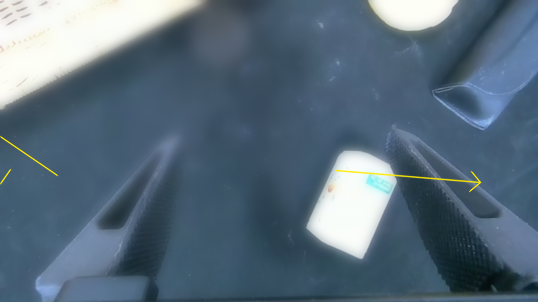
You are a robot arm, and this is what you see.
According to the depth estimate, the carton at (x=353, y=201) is 21.5 centimetres from the camera.
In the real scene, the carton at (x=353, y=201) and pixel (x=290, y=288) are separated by 10.4 centimetres, point to point.
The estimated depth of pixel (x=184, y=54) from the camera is 23.2 centimetres.
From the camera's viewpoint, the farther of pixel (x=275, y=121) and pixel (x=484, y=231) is pixel (x=275, y=121).
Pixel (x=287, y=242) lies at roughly 24.8 centimetres from the camera.
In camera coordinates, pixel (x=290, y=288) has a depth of 24.9 centimetres.
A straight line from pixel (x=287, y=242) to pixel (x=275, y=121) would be 11.2 centimetres long.
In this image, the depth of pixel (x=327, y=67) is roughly 24.9 centimetres.
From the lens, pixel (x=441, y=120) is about 26.8 centimetres away.
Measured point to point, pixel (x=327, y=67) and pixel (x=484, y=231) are 20.4 centimetres apart.
